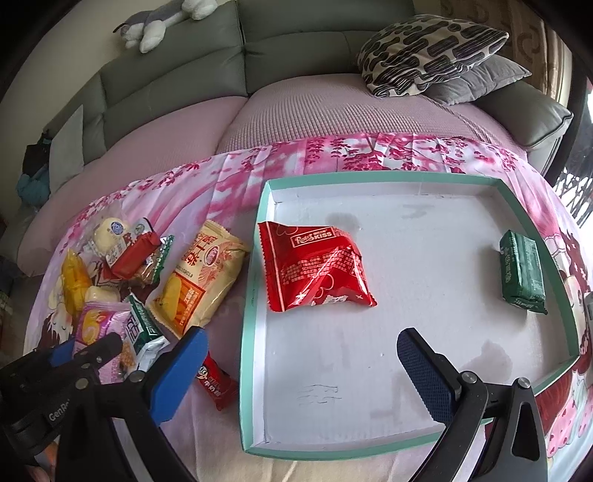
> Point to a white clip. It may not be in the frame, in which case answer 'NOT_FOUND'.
NOT_FOUND
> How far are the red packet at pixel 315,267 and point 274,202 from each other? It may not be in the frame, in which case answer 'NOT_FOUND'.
0.127 meters
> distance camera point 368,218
0.210 meters
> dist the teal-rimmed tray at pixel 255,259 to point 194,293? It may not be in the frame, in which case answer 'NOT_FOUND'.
0.056 meters
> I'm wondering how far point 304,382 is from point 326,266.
0.081 meters
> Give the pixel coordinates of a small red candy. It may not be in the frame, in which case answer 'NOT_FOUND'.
216,381
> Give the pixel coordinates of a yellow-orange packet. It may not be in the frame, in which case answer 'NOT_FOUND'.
200,274
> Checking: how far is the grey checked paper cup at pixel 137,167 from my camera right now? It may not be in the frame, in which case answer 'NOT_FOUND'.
NOT_FOUND
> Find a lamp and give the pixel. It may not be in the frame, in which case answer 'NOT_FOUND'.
NOT_FOUND
